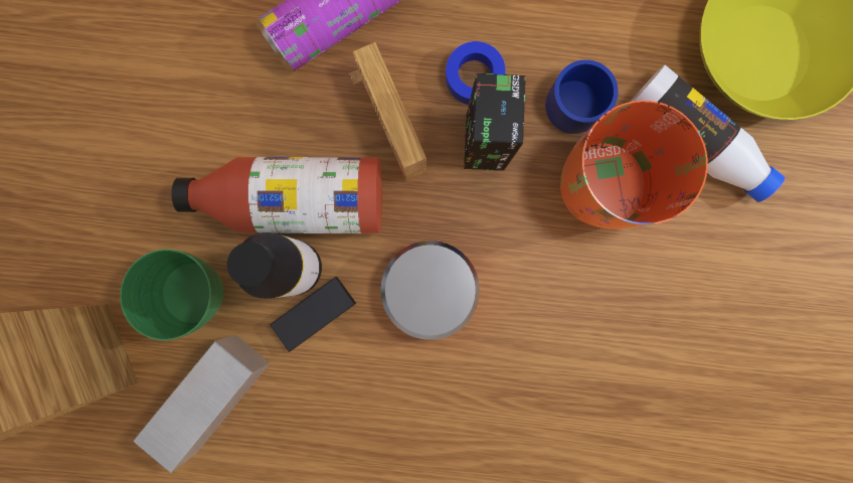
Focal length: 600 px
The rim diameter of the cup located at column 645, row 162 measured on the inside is 9.0 cm.
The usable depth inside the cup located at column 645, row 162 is 10.6 cm.
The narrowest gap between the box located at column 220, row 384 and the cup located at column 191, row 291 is 1.7 cm.
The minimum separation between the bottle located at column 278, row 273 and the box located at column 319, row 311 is 0.5 cm.
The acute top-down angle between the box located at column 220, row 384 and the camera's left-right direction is 51°.
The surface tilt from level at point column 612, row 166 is 0°.
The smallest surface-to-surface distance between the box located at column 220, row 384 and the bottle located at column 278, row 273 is 5.5 cm.
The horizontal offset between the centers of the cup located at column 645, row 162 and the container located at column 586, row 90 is 7.8 cm.
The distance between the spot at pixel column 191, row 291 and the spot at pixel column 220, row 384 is 10.1 cm.
